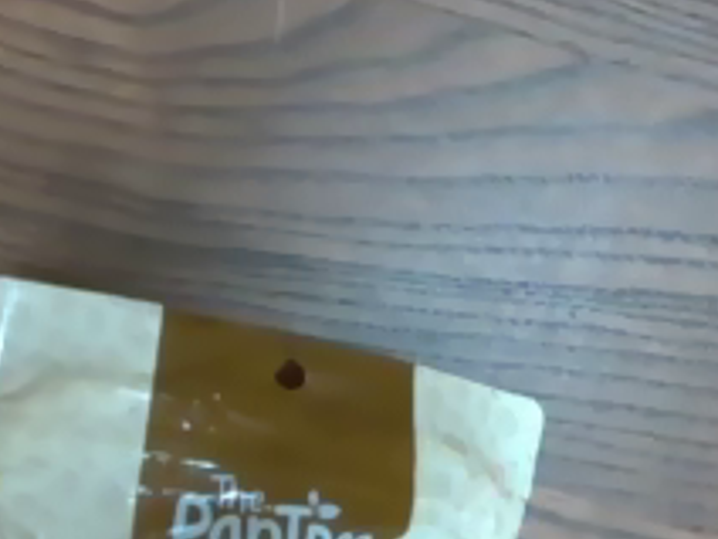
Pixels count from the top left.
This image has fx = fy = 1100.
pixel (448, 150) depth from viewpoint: 0.306 m.
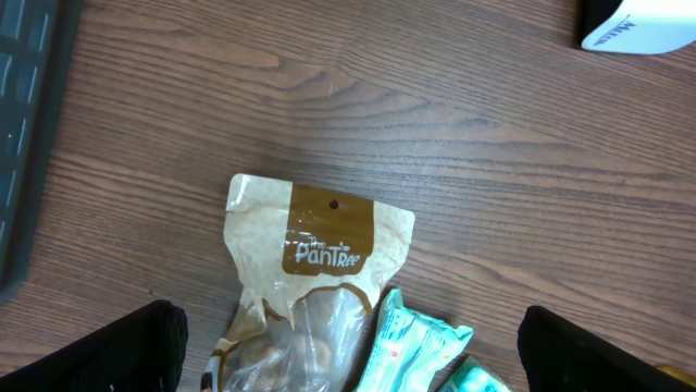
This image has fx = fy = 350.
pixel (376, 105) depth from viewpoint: 0.302 m.
